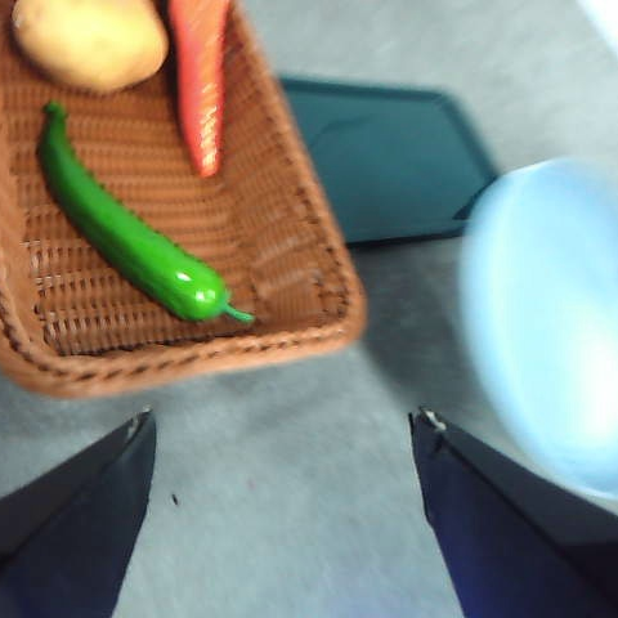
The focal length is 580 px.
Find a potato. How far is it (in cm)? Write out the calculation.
Position in the image: (101, 45)
Edge pixels: (21, 46), (168, 46)
Span in pixels = 168 − 21 = 147 px
True span ≈ 8.4 cm
Distance from the camera = focal length × true span ÷ span in pixels = 580 × 8.4 ÷ 147 = 33.1 cm
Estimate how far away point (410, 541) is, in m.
0.347
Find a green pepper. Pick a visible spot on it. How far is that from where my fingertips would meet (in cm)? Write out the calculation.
Where the fingertips would meet: pixel (286, 427), depth ≈ 13.3 cm
Green pepper: pixel (192, 290), depth ≈ 30.5 cm
Ahead = object depth − fingertip depth = 30.5 − 13.3 = 17.2 cm
Right of the fingertips ≈ -4.9 cm
Down from the fingertips ≈ -3.7 cm
Distance = √(ahead² + right² + down²) = √(17.2² + (-4.9)² + (-3.7)²) = 18.3 cm
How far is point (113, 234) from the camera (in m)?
0.306
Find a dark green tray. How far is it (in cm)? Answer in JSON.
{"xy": [403, 166], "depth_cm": 49.9}
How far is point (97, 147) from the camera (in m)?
0.357
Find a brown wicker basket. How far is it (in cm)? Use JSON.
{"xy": [66, 327], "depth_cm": 29.9}
